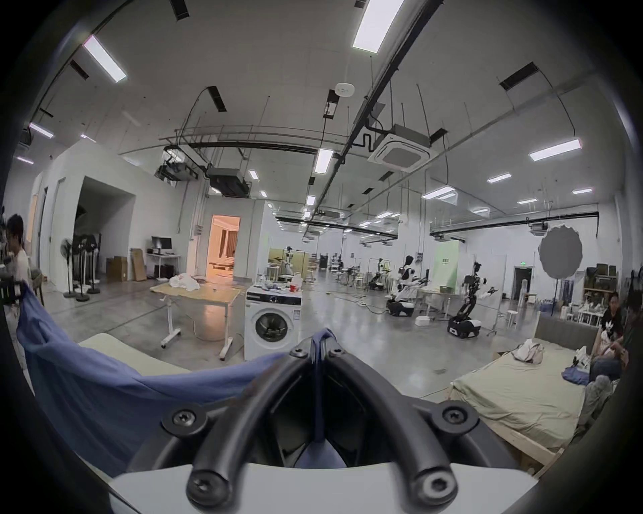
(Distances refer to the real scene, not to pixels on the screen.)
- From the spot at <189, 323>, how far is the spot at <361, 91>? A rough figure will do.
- around 6.1 meters
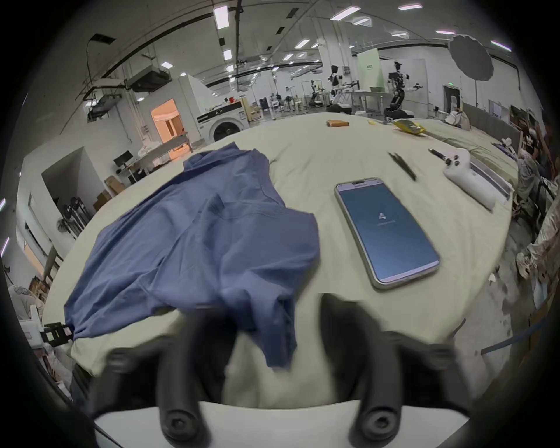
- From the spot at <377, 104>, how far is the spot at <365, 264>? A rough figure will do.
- around 6.2 meters
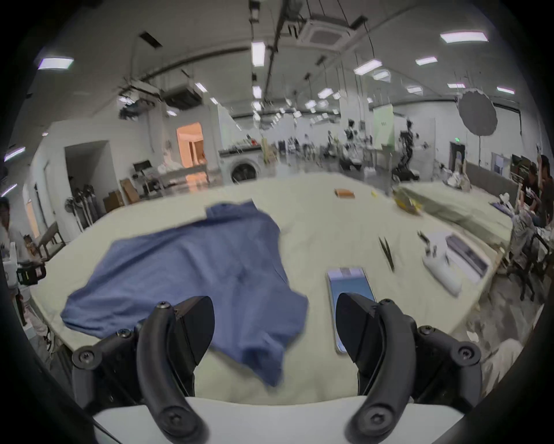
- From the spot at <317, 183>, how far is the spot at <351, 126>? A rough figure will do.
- around 4.6 meters
